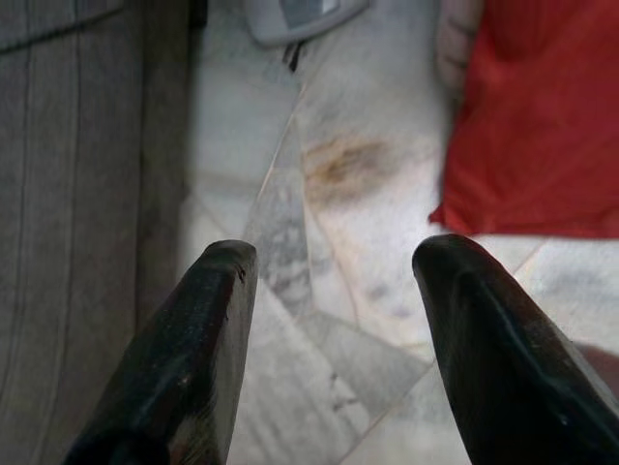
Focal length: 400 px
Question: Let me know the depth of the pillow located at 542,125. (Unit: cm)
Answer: 42.4 centimetres, roughly.

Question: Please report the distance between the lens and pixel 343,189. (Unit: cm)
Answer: 66.9 centimetres or so.

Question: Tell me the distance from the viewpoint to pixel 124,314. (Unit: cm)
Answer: About 48.4 centimetres.

